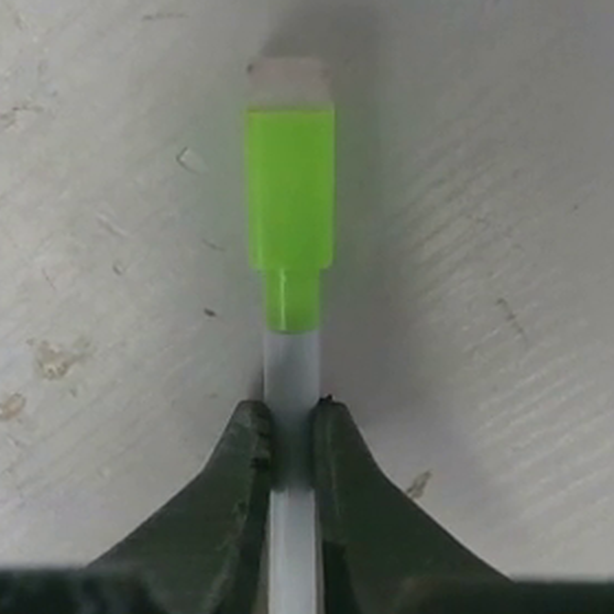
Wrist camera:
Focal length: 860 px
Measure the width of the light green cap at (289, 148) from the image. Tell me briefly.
The breadth of the light green cap at (289, 148) is about 1.2 centimeters.
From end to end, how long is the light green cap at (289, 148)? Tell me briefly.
Measured end to end, the light green cap at (289, 148) is approximately 4.1 centimeters.
